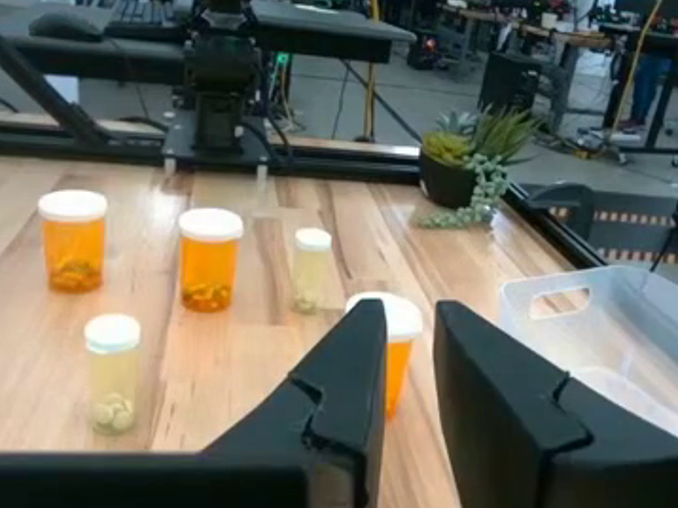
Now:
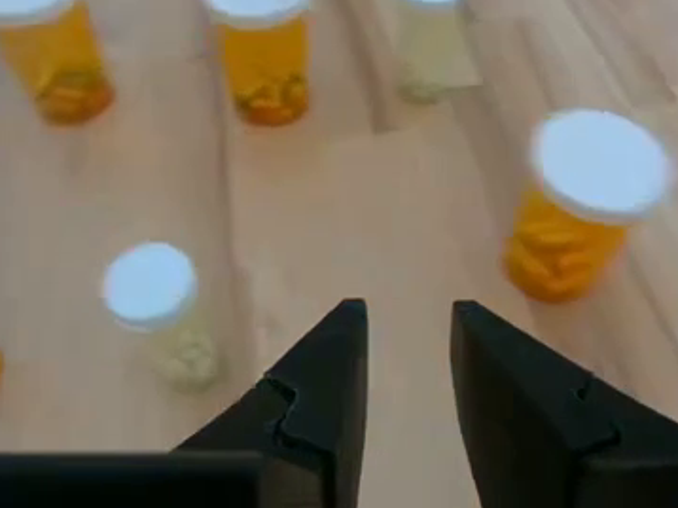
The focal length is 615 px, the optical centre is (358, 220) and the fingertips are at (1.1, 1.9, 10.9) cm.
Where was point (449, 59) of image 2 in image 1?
[326, 290]
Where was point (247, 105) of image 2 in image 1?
[189, 297]
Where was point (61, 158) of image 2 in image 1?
[56, 311]
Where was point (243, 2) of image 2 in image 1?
[201, 227]
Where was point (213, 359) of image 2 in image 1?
[130, 417]
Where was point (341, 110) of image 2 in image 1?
[251, 310]
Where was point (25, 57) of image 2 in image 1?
[58, 244]
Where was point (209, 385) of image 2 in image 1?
[123, 433]
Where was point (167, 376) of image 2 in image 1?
[97, 418]
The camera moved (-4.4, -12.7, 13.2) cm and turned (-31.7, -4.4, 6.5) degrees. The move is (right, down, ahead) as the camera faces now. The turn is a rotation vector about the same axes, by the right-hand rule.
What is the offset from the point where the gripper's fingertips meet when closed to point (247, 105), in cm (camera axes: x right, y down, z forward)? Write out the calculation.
In image 1: (189, 297)
Lens distortion: small
Without the rotation = (189, 297) rotated by (31.7, 4.4, -6.5) degrees = (218, -40)
Disparity in y = -40 - 105 = -145 px
Pixels from centre = -40 - 220 = -260 px
Depth = (focal length × move down - pixels from centre × move ahead) / disparity = (615 × (-12.7) - (-260) × 13.2) / (-145) = (-7810.5 - (-3432)) / (-145) = -4378.5 / (-145) = 30.2 cm
Right of the camera = (x - centre x) × depth / focal length = (247 - 358) × 30.2 / 615 = -5.5 cm
Down from the camera = (y - centre y) × depth / focal length = (105 - 220) × 30.2 / 615 = -5.6 cm
From the fingertips = (right, down, depth) - fingertips = (-5.5, -5.6, 30.2) - (1.1, 1.9, 10.9) = (-6.6, -7.5, 19.3) cm
Would closing now pinch that exact spot? no
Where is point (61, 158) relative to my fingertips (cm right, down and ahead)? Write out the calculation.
In image 1: (56, 311)
Lens distortion: small
Without the rotation = (56, 311) rotated by (31.7, 4.4, -6.5) degrees = (90, -7)
Disparity in y = -7 - 158 = -165 px
Pixels from centre = -7 - 220 = -227 px
Depth = (focal length × move down - pixels from centre × move ahead) / disparity = (615 × (-12.7) - (-227) × 13.2) / (-165) = (-7810.5 - (-2996.4)) / (-165) = -4814.1 / (-165) = 29.2 cm
Right of the camera = (x - centre x) × depth / focal length = (61 - 358) × 29.2 / 615 = -14.1 cm
Down from the camera = (y - centre y) × depth / focal length = (158 - 220) × 29.2 / 615 = -2.9 cm
From the fingertips = (right, down, depth) - fingertips = (-14.1, -2.9, 29.2) - (1.1, 1.9, 10.9) = (-15.2, -4.8, 18.3) cm
Would closing now pinch that exact spot? no
